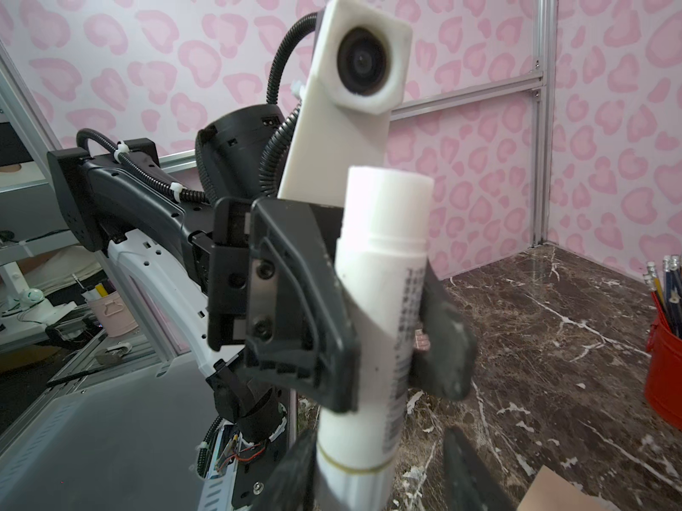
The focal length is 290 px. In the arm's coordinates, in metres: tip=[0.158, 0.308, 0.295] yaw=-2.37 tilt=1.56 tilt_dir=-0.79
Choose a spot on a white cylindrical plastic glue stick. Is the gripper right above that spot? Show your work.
White cylindrical plastic glue stick: at (388, 199)
Spot straight below the gripper: (375, 420)
Offset right in the picture ≈ 0.017 m
Offset up in the picture ≈ 0.006 m
Picture right, in the arm's axes = (cos(yaw), sin(yaw)) = (cos(-2.37), sin(-2.37)) = (-0.717, -0.697)
Picture up, in the arm's axes = (-sin(yaw), cos(yaw)) = (0.697, -0.717)
Move = offset right × picture right + offset up × picture up = 0.017 × (-0.717, -0.697) + 0.006 × (0.697, -0.717) = (-0.008, -0.016) m
Goal = tip + move = (0.158, 0.308) + (-0.008, -0.016) = (0.150, 0.292) m
Distance to move = √((-0.008)² + (-0.016)²) = 0.018 m
Lined up (within 0.02 m)? 0.018 < 0.02, so yes
